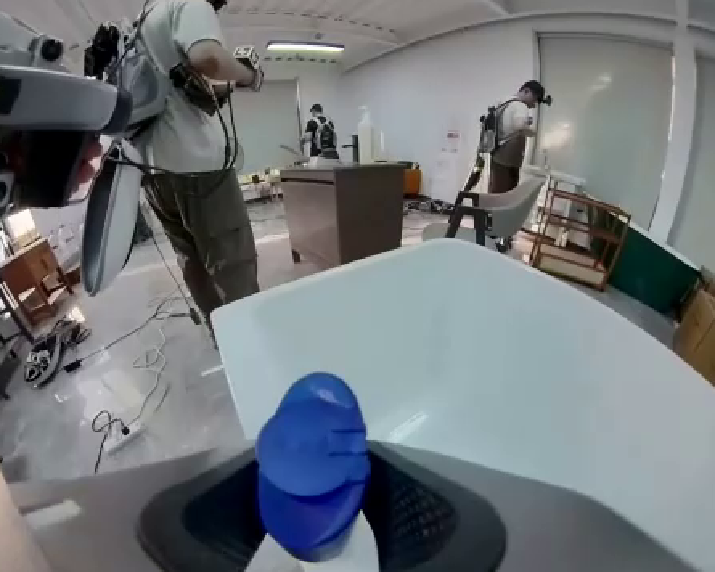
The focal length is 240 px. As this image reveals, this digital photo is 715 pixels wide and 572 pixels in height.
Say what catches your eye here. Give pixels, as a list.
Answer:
- bottle [314,461]

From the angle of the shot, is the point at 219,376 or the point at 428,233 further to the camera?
the point at 428,233

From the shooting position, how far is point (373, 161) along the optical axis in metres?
1.366

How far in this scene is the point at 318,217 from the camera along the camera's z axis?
1.447m

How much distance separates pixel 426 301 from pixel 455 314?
10.4cm

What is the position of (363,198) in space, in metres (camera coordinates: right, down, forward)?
(0.040, -0.476, 1.313)

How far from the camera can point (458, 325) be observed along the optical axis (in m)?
0.733

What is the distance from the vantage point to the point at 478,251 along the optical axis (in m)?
0.717

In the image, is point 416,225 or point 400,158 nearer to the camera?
point 416,225

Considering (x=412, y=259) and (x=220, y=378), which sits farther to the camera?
(x=220, y=378)

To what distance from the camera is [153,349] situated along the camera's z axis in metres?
1.102

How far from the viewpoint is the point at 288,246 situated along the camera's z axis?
2.532m

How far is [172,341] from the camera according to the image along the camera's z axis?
1170mm

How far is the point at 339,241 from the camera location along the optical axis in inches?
53.08

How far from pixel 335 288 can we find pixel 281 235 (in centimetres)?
256.5

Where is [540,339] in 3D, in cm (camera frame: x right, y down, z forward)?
(45.8, 11.8, 53.0)

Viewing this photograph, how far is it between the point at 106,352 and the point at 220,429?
1.136 m

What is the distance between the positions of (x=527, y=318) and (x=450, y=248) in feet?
1.014
